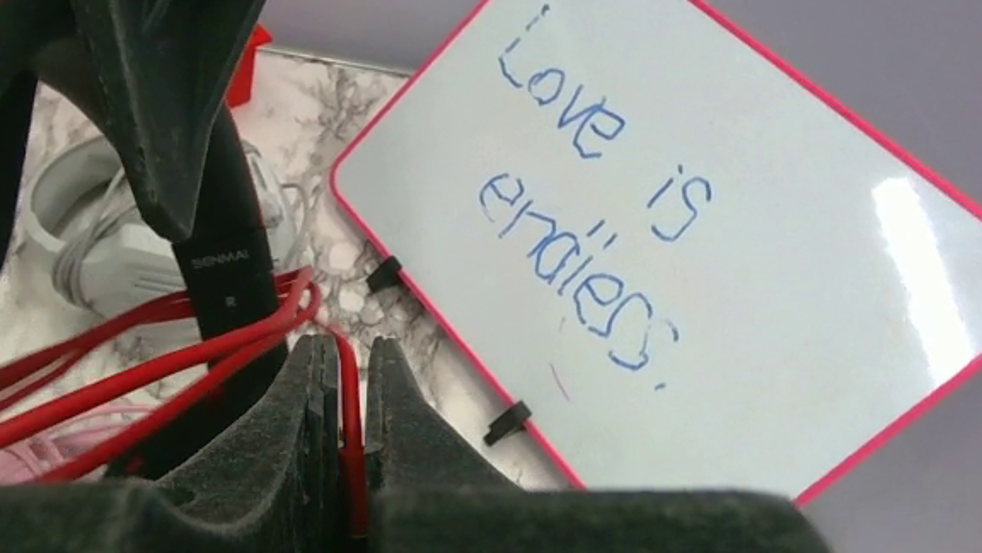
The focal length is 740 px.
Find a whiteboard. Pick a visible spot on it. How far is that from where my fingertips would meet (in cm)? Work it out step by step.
Where the fingertips would meet: at (357, 355), depth ≈ 14.9 cm
Whiteboard: at (703, 273), depth ≈ 49.8 cm
Forward = object depth − fingertip depth = 49.8 − 14.9 = 34.9 cm
Right of the fingertips ≈ 22.1 cm
Down from the fingertips ≈ -1.0 cm
Straight-line distance = √(forward² + right² + down²) = √(34.9² + 22.1² + (-1.0)²) = 41.3 cm
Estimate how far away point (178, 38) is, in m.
0.147
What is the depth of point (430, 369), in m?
0.579
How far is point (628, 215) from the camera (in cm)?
52.5
